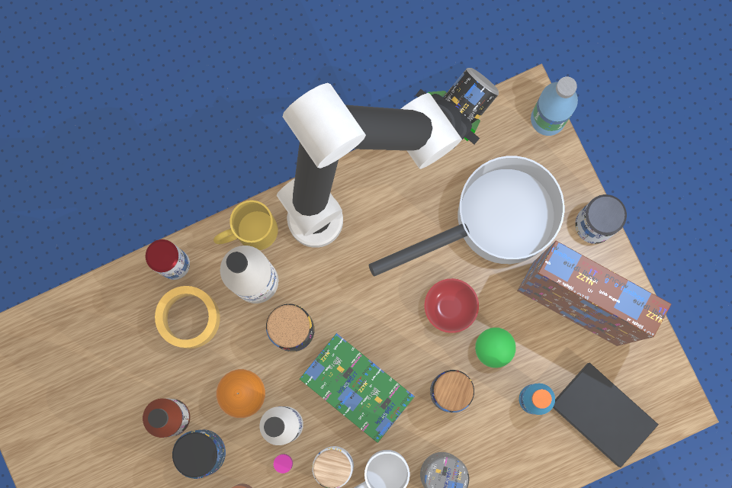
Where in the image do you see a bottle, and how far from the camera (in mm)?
(537,399), 2084 mm

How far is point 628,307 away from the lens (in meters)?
1.91

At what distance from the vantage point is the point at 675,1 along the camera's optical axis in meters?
2.93

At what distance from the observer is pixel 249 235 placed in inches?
87.83

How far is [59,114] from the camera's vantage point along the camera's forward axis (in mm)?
2918

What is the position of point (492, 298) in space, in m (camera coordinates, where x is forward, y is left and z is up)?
(2.217, -0.212, -0.092)

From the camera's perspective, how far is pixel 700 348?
2.84m

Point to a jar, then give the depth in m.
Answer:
(290, 328), 2.103 m

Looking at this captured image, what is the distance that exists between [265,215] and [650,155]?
1.04 meters

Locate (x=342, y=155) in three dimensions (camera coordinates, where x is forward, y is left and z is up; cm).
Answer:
(163.2, 2.9, 11.0)

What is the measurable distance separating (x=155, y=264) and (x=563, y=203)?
663 mm

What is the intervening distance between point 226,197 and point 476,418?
0.94m

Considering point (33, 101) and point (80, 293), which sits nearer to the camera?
point (80, 293)

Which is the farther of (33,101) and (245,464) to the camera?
(33,101)

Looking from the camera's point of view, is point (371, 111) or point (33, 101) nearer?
point (371, 111)

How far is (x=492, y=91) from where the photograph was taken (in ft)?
6.84

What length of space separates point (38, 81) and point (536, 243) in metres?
1.28

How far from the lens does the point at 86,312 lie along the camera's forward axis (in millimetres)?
2223

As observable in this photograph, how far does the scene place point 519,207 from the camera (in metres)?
2.23
